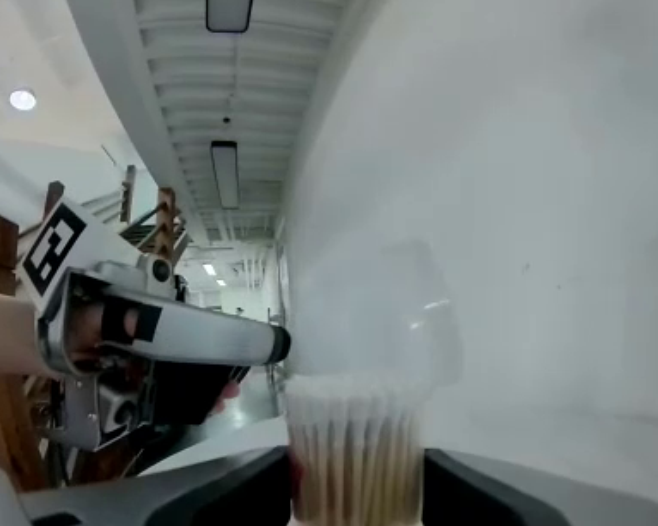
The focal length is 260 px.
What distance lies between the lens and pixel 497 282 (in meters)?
0.43

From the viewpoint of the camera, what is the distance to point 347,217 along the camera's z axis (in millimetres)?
1168

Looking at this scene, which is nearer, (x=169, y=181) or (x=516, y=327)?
(x=516, y=327)

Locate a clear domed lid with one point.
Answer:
[382, 327]

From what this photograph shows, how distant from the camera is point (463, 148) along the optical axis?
1.699 ft

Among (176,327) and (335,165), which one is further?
(335,165)

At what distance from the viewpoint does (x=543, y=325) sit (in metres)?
0.33

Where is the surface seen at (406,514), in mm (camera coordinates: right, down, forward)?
(26, 87, 62)

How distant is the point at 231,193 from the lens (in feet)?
8.81

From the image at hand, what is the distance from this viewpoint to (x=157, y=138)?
189.8 cm

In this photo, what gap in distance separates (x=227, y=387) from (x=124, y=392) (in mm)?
68

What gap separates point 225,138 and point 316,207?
137.8 cm

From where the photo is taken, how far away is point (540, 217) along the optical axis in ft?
1.15

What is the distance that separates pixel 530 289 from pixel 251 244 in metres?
4.35

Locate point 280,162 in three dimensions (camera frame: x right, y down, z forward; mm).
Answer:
(-519, -1088, 2806)

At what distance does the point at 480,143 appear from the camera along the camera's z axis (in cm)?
47.1

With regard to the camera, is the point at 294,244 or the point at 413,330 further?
the point at 294,244

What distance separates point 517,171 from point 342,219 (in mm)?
883
